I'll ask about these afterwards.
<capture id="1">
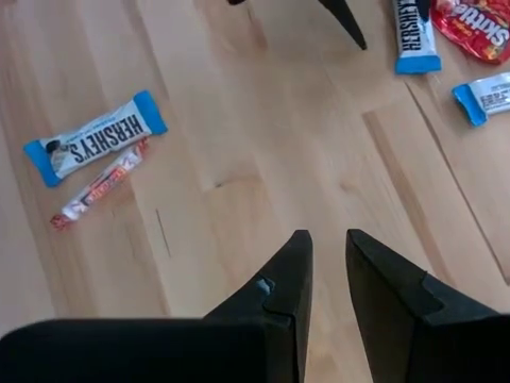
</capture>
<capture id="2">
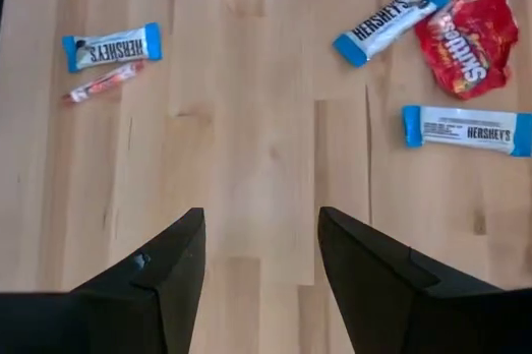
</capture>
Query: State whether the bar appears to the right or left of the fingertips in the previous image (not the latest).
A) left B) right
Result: A
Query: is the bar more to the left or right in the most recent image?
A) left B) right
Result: B
